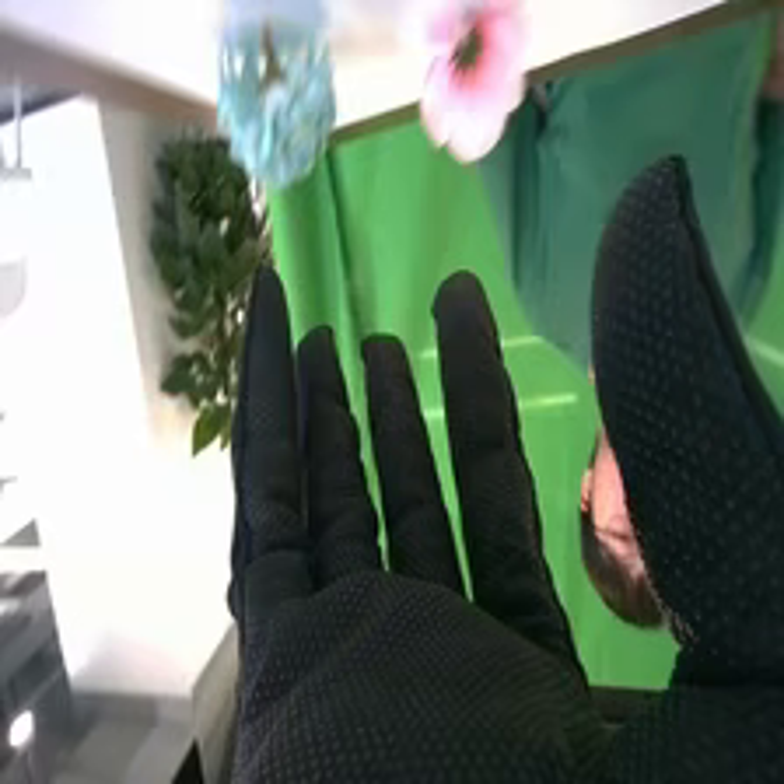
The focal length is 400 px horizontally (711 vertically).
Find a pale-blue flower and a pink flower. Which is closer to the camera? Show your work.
Pale-blue flower: pixel (274, 113), depth ≈ 14.3 cm
Pink flower: pixel (474, 78), depth ≈ 18.2 cm
Depths: 14.3 < 18.2
Closer: pale-blue flower
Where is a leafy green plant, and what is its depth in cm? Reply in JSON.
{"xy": [211, 239], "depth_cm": 265.9}
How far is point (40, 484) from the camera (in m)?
2.715
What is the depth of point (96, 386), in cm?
256.9
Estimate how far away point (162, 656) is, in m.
2.760
